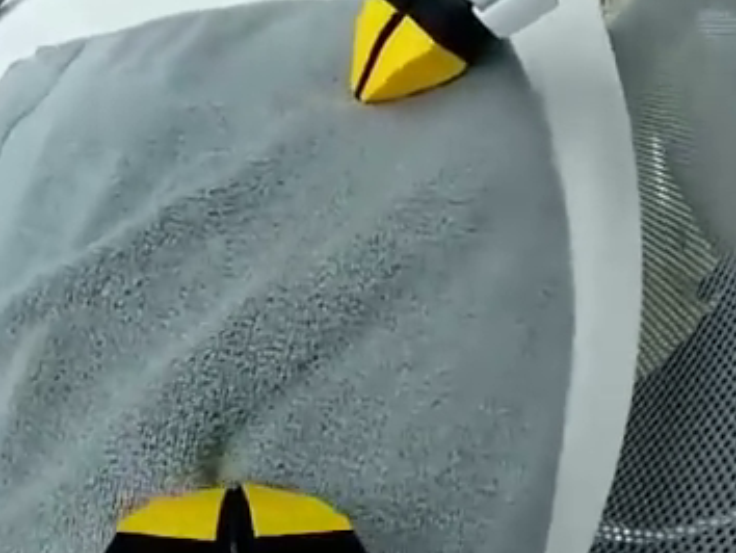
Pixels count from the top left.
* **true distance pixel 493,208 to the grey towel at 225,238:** 10.2cm
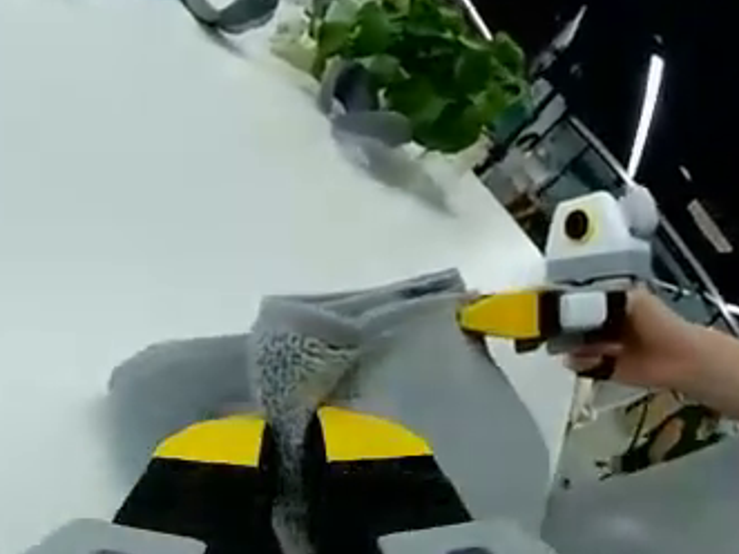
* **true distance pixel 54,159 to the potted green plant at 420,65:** 58.3cm
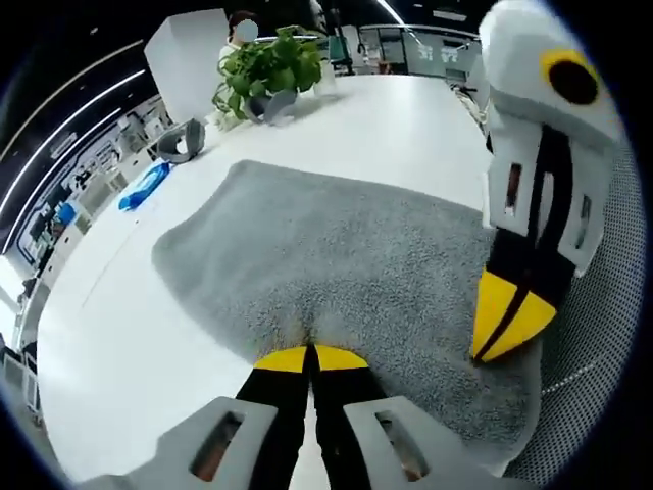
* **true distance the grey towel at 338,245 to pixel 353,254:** 1.4cm
